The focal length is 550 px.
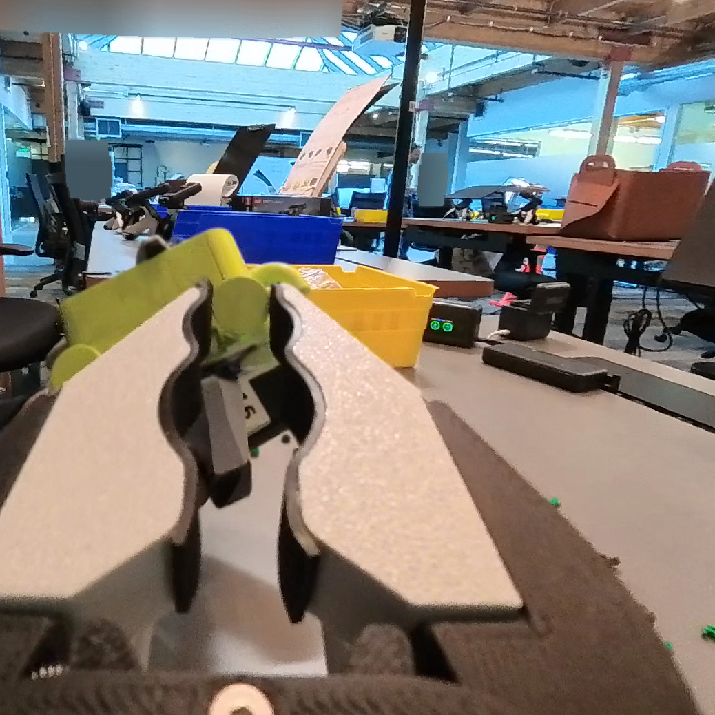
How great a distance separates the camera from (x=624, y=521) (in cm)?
41.5

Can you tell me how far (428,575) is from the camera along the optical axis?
0.232ft

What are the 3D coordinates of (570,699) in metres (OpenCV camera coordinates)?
(0.020, 0.034, 0.062)

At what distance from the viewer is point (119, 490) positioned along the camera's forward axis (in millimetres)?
72

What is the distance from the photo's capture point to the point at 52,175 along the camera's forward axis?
8.899 ft

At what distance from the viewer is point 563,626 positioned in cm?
6.8

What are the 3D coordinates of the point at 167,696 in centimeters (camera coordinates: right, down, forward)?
(-1.8, 3.1, 5.0)

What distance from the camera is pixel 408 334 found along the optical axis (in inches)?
27.39

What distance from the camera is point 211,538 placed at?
1.056 feet

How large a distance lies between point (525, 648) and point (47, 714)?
0.049m

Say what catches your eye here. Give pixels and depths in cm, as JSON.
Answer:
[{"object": "yellow bin", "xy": [377, 321], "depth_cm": 66.9}, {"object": "blue bin", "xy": [262, 239], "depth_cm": 99.0}, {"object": "grey table", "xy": [656, 500], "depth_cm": 45.2}]

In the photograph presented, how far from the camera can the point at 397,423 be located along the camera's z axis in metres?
0.092
